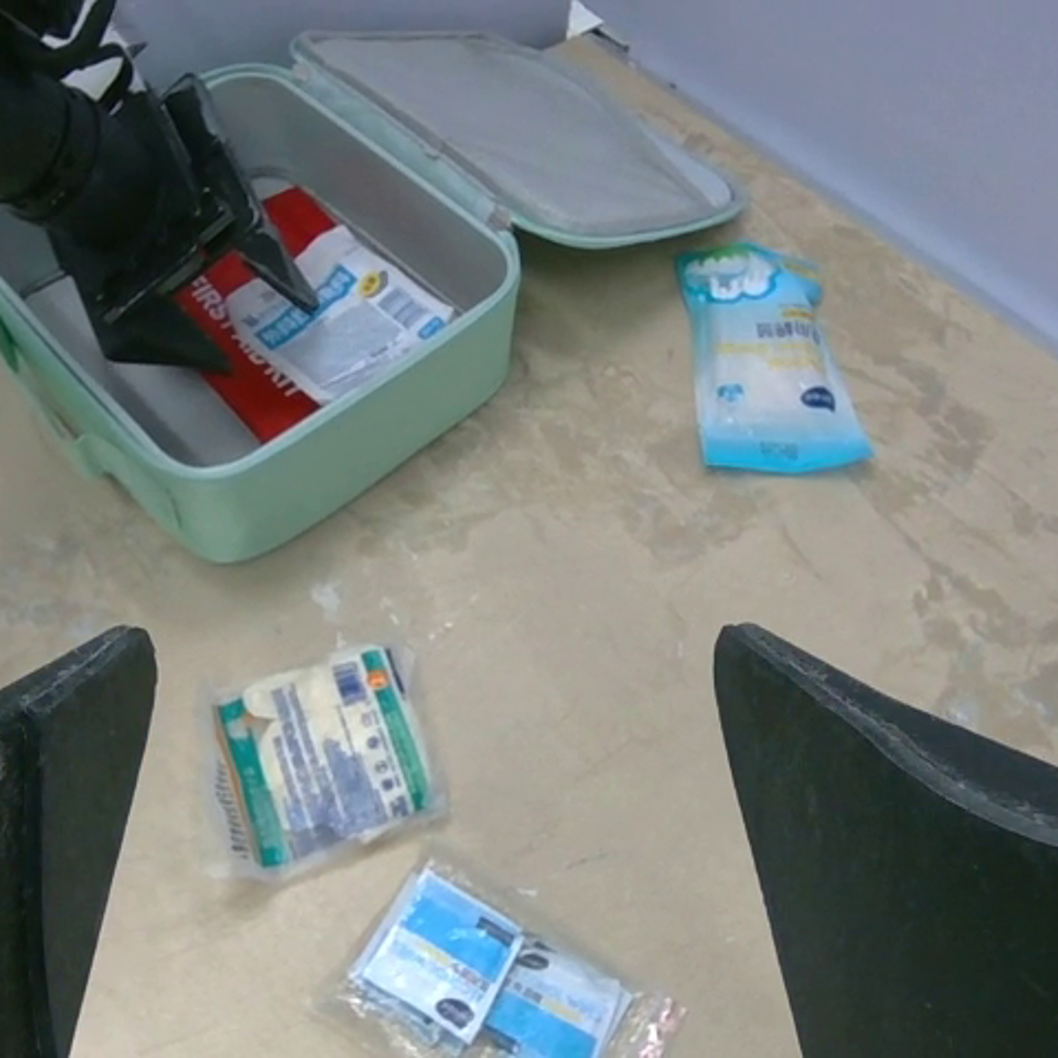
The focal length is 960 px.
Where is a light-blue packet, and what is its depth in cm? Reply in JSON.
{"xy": [779, 424], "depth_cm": 53.5}
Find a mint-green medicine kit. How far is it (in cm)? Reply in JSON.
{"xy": [455, 142], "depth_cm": 53.3}
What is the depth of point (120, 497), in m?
0.52
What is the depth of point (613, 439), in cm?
54.1
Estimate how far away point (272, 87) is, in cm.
57.6
